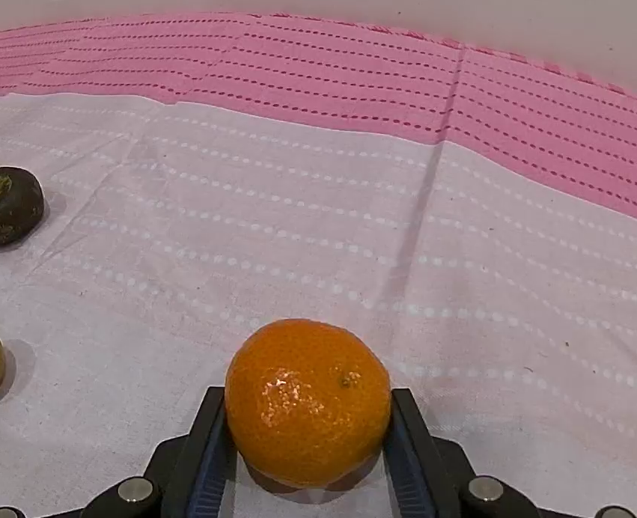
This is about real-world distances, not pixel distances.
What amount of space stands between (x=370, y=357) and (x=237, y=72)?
0.710ft

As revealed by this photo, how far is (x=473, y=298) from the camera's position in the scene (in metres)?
0.151

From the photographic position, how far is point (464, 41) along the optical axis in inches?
11.92

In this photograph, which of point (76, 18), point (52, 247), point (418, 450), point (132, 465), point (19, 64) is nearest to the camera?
point (418, 450)

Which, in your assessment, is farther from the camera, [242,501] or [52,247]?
[52,247]

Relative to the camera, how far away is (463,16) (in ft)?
0.954

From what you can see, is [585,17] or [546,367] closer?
[546,367]

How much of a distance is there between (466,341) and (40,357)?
0.141 meters

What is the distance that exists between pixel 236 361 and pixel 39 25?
461 mm

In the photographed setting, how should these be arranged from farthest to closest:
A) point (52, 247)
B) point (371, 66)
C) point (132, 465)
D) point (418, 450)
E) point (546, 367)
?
point (371, 66) > point (52, 247) > point (546, 367) > point (132, 465) > point (418, 450)

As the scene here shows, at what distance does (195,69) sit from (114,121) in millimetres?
67

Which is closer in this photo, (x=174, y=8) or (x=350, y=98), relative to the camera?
(x=350, y=98)

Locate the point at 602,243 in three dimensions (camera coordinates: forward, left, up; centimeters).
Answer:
(17.4, -12.4, 0.8)

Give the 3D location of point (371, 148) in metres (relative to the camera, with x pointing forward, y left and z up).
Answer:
(0.210, -0.025, 0.051)

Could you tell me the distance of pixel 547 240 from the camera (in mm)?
173

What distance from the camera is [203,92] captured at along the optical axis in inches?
9.76

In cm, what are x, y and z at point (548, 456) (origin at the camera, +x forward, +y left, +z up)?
(11.3, -6.7, -5.6)

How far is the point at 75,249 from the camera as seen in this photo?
166 millimetres

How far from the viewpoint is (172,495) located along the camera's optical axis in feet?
0.238

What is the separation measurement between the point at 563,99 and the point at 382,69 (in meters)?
0.119

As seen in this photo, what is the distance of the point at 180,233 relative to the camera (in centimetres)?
17.2

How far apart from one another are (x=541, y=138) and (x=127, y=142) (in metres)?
0.218

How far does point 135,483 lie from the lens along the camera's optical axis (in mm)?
74
